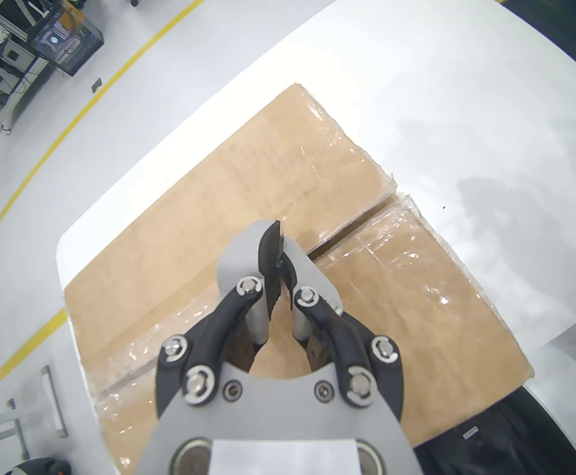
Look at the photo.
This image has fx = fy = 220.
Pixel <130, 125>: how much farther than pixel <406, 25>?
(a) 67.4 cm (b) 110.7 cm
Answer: (b)
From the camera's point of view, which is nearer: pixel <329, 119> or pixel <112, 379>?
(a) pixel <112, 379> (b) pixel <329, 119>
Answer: (b)
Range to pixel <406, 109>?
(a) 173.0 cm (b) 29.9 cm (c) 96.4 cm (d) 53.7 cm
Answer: (b)
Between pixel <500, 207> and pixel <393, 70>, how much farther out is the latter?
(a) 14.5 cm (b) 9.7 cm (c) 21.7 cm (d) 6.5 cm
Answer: (d)
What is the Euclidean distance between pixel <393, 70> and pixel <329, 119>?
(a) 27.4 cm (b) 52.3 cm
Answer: (a)
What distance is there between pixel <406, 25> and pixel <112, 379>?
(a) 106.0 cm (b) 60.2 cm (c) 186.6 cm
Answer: (b)
